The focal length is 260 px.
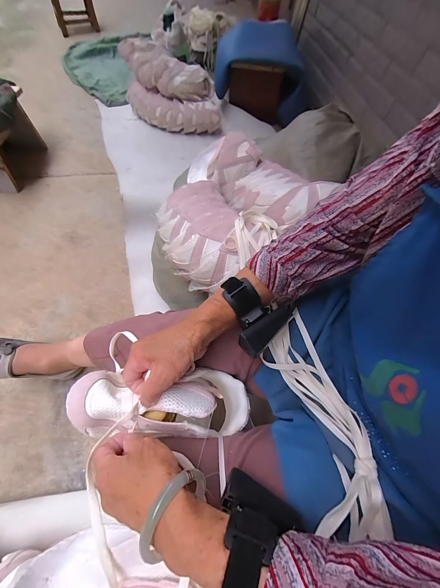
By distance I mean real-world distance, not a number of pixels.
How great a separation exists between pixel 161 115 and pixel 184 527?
148.1 cm

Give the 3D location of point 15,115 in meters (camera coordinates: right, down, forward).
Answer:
(-0.778, -0.682, 0.924)

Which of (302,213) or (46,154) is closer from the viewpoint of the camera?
(302,213)

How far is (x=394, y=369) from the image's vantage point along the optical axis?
0.811 feet

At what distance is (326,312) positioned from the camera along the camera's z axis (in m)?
0.36

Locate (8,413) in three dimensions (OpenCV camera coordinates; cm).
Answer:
(-49.8, 27.4, 62.8)

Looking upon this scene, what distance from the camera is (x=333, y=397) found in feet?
1.08

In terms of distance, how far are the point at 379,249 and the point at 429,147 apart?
0.318 feet

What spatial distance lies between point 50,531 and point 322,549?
0.55 m

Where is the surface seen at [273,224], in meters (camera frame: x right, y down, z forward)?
(0.094, -0.125, 0.448)

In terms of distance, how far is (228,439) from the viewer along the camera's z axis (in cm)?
34.2

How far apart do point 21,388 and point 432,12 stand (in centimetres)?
146.9

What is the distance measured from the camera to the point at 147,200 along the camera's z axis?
1.02m

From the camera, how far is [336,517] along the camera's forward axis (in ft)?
0.88

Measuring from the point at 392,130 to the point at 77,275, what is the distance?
3.779ft

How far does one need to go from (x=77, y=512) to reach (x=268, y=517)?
0.49m

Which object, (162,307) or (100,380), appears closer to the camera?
(100,380)

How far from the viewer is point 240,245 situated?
0.41 meters

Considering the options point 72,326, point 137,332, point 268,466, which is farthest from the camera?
point 72,326

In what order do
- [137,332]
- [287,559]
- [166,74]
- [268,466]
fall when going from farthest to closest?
[166,74] > [137,332] > [268,466] > [287,559]

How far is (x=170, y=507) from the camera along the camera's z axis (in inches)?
8.27

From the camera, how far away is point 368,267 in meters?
0.28

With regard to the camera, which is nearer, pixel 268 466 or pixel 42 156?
pixel 268 466
